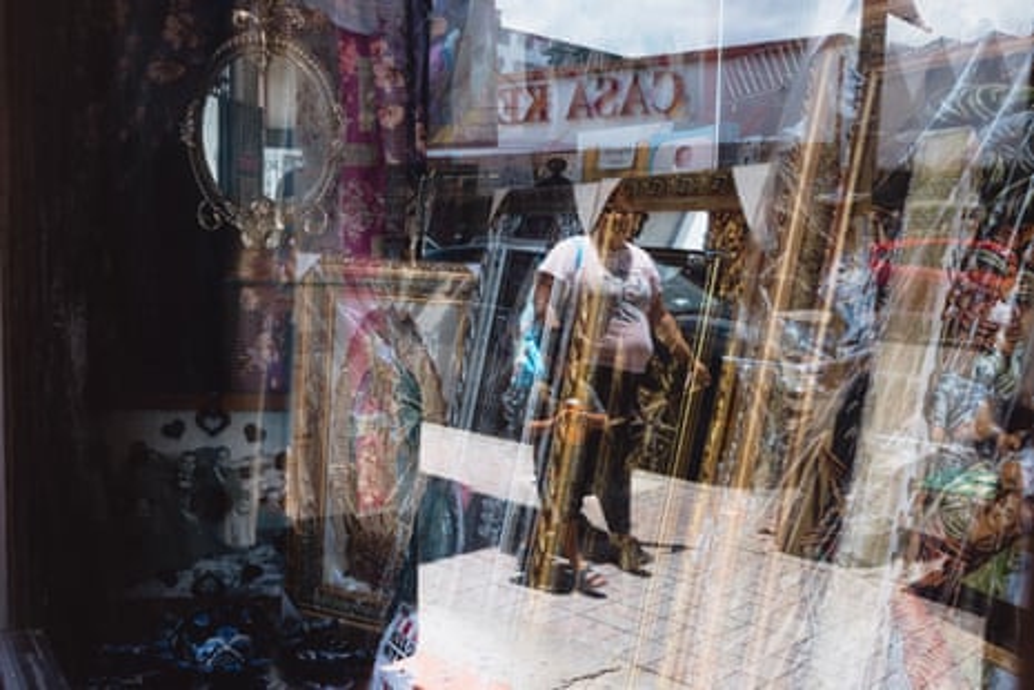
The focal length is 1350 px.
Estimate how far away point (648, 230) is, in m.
2.641
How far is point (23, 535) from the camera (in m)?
2.968
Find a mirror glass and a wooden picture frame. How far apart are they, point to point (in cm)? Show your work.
Mirror glass: pixel (265, 141), depth: about 320.8 cm
Wooden picture frame: pixel (368, 426), depth: about 319.5 cm
Difference in the image plane: about 71.6 cm
Depth difference = 320.8 - 319.5 = 1.3 cm
Total distance = sqrt(difference in the image plane^2 + depth difference^2) = sqrt(71.6^2 + 1.3^2) = 71.6 cm
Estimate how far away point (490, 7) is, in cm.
296.7
